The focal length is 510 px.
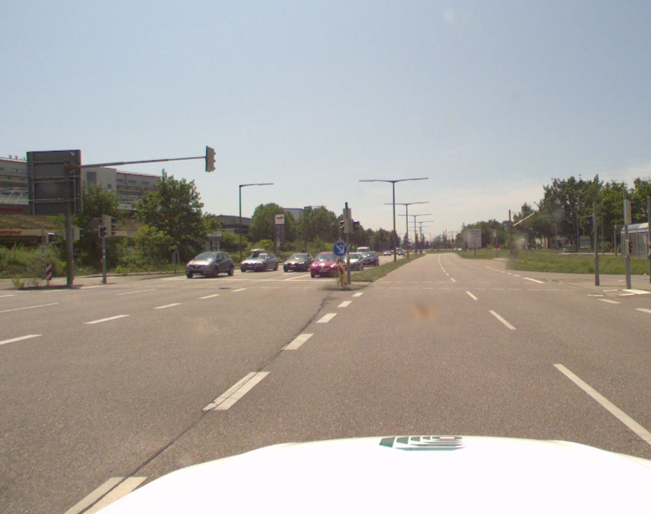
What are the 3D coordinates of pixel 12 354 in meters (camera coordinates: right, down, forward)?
(-4.73, 1.48, 8.96)

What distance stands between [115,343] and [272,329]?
2690 millimetres

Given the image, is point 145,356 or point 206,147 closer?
point 145,356

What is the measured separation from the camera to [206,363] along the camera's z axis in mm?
7396

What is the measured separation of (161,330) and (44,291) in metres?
15.0

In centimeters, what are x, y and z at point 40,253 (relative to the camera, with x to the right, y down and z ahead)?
(-2216, -31, 4547)

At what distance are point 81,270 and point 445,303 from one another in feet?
116

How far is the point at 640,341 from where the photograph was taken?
24.3 feet

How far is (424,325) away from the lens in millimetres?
9907

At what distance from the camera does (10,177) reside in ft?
285

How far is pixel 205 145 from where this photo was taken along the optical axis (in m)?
25.4

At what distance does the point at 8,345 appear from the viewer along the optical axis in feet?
31.5

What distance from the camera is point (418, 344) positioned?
808cm

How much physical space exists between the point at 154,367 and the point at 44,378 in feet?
4.05

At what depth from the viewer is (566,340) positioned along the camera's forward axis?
25.5ft

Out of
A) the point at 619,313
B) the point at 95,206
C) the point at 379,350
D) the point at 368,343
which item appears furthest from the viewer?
the point at 95,206

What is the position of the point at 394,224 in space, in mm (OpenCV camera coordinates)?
(7675, -3396, 53123)

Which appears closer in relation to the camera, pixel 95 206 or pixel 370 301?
pixel 370 301

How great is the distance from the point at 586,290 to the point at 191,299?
44.7 ft

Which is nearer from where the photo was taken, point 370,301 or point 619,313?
point 619,313

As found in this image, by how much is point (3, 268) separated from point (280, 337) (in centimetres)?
3950

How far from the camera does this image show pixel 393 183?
53.2 m

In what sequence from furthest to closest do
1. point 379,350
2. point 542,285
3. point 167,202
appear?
point 167,202, point 542,285, point 379,350
